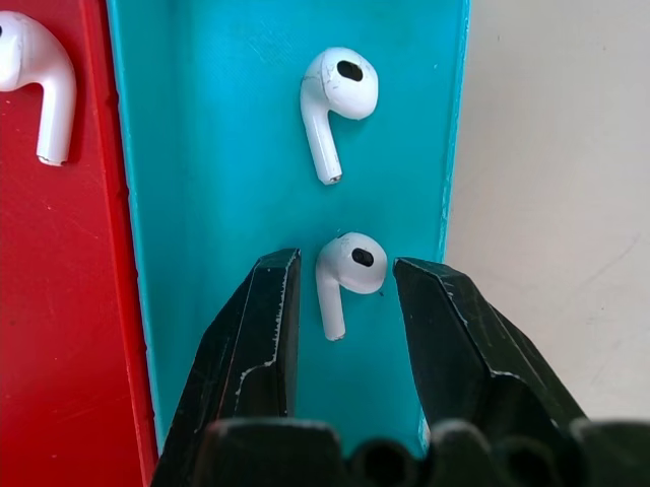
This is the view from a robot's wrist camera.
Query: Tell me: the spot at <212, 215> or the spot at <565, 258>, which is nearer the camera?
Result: the spot at <212, 215>
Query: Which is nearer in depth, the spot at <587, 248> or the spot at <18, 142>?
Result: the spot at <18, 142>
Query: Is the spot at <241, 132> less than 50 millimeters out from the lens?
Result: no
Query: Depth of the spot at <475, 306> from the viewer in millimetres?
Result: 72 millimeters
